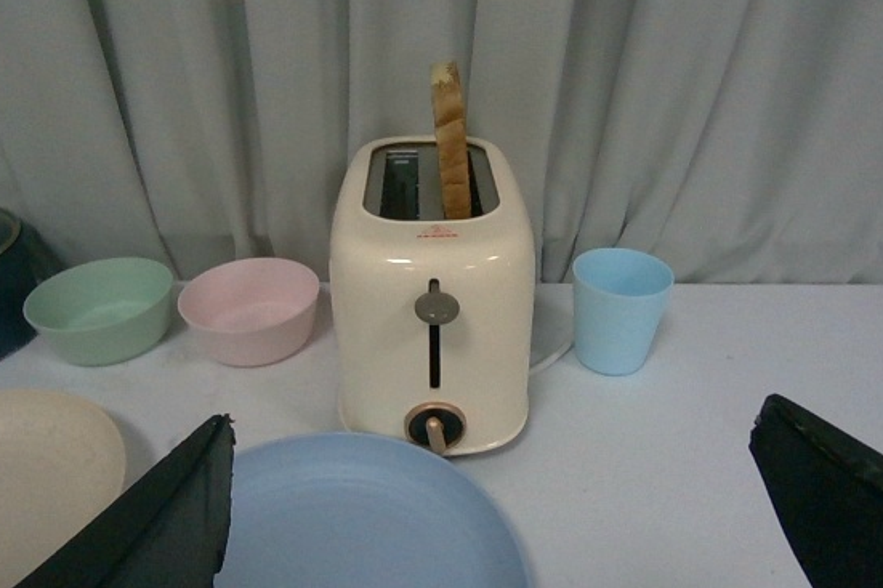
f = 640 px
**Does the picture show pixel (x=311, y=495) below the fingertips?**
Yes.

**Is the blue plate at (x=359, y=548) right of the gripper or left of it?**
Left.

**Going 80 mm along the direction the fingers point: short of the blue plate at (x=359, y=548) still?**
Yes.

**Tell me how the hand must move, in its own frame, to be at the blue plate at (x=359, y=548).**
Left by 41 mm, down by 253 mm, forward by 164 mm.

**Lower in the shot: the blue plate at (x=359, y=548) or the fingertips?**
The blue plate at (x=359, y=548).

